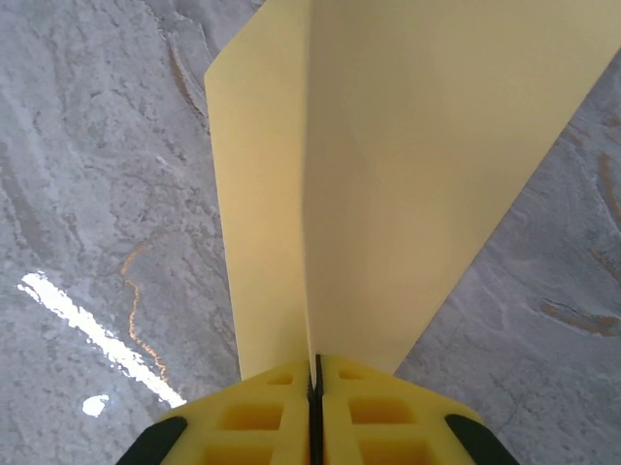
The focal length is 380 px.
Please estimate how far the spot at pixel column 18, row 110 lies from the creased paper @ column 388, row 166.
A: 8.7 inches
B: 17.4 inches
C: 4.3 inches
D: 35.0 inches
C

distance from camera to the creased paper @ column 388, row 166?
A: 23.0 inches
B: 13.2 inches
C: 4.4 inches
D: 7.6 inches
C

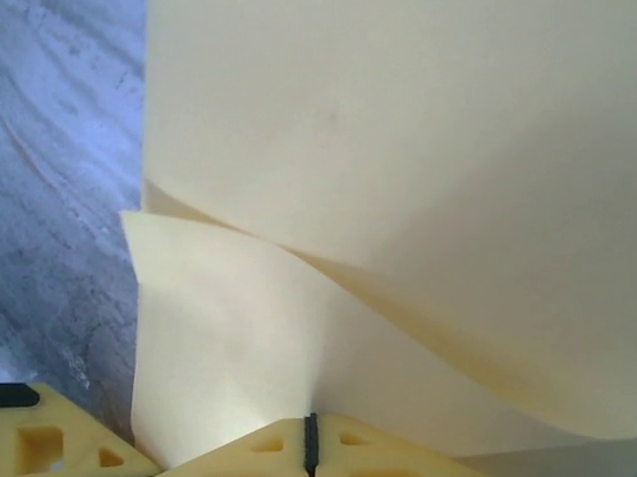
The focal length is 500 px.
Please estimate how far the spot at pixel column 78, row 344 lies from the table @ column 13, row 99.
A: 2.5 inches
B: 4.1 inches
A

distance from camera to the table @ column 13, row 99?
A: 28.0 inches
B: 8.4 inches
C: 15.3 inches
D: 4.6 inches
D

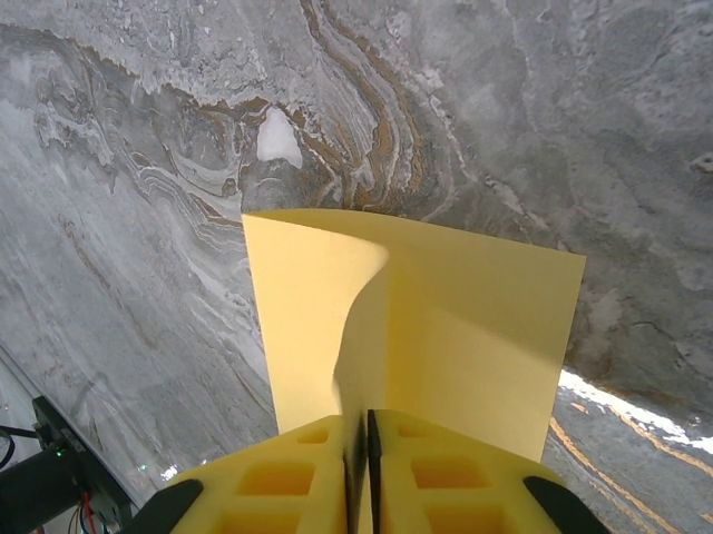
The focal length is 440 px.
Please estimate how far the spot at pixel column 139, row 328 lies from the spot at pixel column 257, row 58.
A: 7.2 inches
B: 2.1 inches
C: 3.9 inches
A

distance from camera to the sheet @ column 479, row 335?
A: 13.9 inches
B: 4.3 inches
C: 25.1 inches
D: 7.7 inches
B

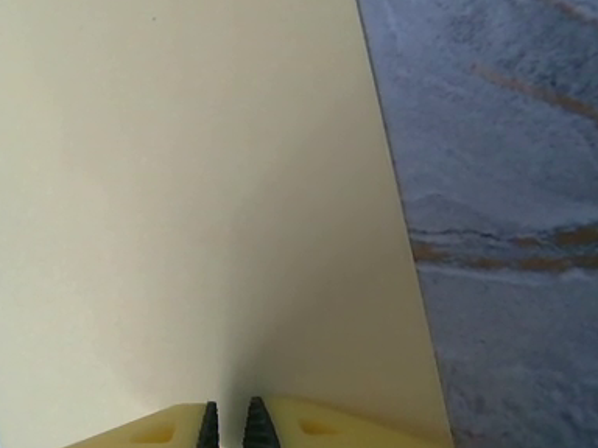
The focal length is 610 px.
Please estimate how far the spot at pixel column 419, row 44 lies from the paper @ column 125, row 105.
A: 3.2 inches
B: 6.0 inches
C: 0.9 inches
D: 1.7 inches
D

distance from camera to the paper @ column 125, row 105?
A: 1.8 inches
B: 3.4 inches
B

